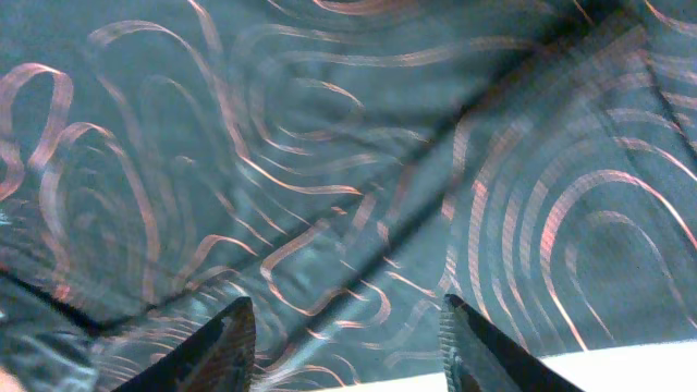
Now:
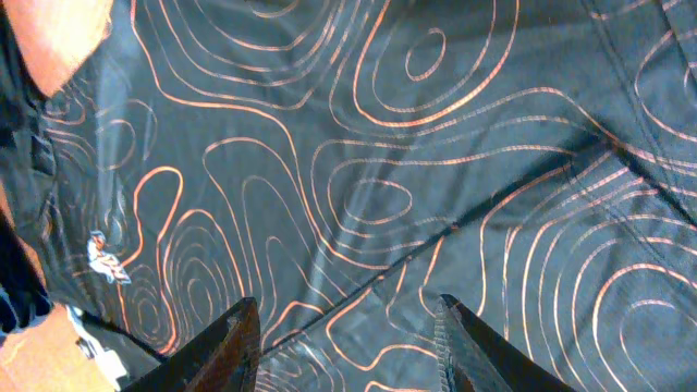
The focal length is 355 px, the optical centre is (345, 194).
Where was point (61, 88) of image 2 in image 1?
out of view
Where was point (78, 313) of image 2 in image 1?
out of view
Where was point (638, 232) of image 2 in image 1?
out of view
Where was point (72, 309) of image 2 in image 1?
out of view
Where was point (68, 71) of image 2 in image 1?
out of view
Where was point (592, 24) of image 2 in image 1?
out of view
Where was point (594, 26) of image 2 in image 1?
out of view
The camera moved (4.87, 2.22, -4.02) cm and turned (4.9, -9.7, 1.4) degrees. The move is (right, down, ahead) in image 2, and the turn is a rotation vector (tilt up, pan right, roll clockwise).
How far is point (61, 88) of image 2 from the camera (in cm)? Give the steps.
Match in image 1: out of view, so can't triangulate
Estimated depth ≈ 31.8 cm
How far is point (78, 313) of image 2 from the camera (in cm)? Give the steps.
Match in image 1: out of view, so can't triangulate
Estimated depth ≈ 48.7 cm
